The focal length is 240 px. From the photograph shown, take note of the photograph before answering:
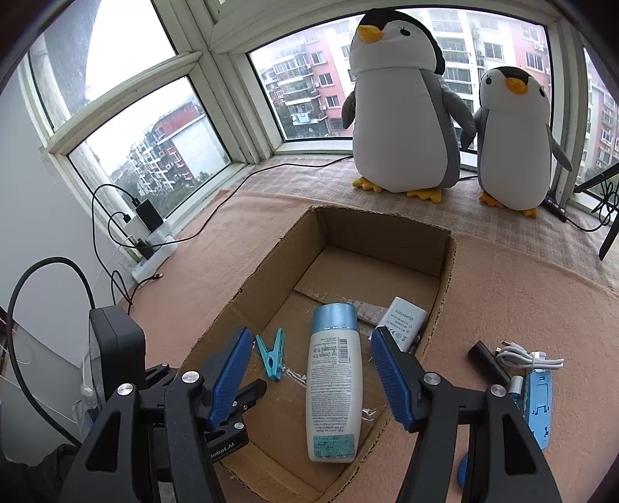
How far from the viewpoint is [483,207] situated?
28.1 cm

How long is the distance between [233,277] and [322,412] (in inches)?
9.32

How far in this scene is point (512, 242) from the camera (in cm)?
22.9

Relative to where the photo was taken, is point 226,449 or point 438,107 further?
point 438,107

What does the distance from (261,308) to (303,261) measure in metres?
0.08

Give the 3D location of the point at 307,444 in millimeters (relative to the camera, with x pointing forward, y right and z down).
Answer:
(168, -3, 154)

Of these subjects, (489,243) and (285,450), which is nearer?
(285,450)

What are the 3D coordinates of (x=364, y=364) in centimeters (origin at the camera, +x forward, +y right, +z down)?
(20.3, 4.9, 8.8)

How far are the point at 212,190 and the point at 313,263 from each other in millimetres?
418

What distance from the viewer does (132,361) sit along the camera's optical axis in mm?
96

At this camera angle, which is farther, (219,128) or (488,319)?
(219,128)

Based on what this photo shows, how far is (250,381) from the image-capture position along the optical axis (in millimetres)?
221

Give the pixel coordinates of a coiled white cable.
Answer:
(530, 358)

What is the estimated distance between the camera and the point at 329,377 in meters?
0.18

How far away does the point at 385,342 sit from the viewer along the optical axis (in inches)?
3.89

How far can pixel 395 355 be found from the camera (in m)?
0.09

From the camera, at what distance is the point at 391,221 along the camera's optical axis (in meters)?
0.23

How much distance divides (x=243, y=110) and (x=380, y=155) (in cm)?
40.6
